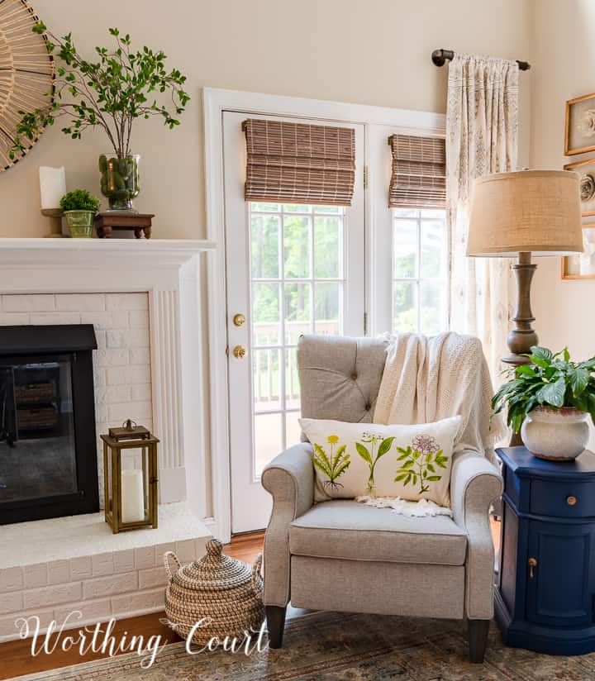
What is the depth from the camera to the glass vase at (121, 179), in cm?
269.7
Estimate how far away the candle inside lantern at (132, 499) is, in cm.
258.8
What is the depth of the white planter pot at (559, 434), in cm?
223.8
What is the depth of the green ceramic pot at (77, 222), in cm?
263.9
